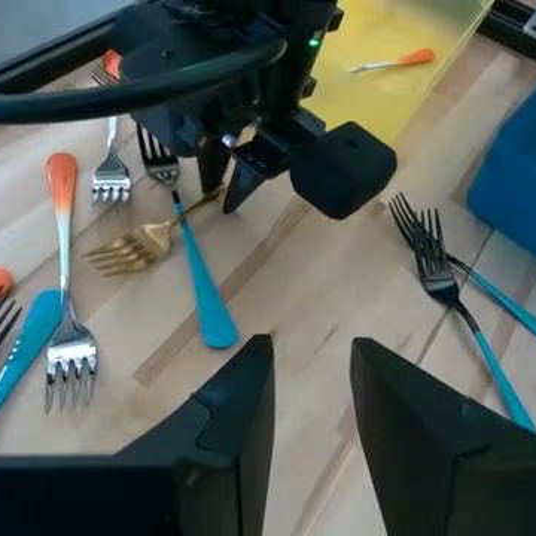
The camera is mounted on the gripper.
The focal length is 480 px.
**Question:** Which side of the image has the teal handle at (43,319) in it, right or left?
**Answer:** left

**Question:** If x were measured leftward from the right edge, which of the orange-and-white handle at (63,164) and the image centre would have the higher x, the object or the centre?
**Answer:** the object

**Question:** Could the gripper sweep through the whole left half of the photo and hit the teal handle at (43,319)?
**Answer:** yes

